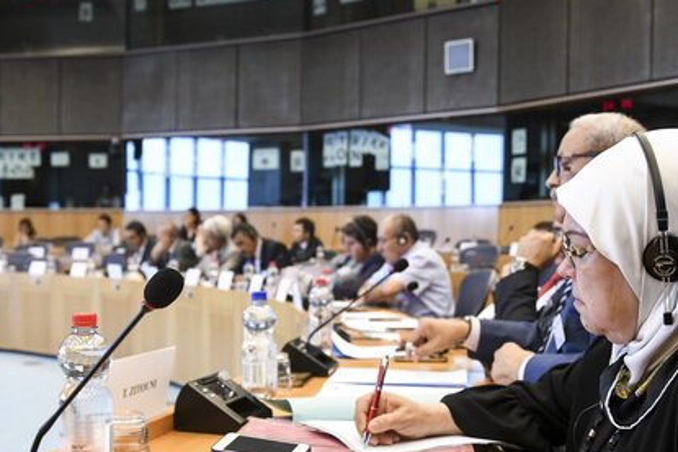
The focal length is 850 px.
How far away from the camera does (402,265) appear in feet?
10.0

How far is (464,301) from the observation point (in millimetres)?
4425

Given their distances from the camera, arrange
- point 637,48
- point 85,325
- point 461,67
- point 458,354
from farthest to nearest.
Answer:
1. point 461,67
2. point 637,48
3. point 458,354
4. point 85,325

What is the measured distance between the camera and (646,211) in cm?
116

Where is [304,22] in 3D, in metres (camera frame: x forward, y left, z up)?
(11.68, 0.47, 2.73)

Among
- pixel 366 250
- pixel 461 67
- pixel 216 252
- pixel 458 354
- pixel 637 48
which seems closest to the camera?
pixel 458 354

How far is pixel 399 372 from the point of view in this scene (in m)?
2.28

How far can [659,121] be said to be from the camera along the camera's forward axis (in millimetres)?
8587

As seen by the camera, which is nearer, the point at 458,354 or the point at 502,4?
the point at 458,354

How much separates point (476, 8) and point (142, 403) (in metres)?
9.18

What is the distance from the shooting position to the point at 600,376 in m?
1.47

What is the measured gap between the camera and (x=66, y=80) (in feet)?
41.9

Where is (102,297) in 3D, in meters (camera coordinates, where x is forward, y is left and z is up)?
(6.83, 1.94, -0.59)

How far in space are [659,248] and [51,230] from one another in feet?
41.6

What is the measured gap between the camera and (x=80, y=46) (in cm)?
1290

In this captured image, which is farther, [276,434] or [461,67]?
[461,67]

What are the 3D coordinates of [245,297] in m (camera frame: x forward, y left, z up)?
(5.10, 0.56, -0.44)

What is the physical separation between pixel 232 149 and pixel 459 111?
3.50m

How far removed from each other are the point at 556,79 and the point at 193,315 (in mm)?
5166

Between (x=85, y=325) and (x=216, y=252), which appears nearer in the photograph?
(x=85, y=325)

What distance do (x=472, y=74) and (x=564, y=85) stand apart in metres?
1.23

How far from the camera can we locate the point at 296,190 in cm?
1156

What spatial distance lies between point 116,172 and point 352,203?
12.9ft
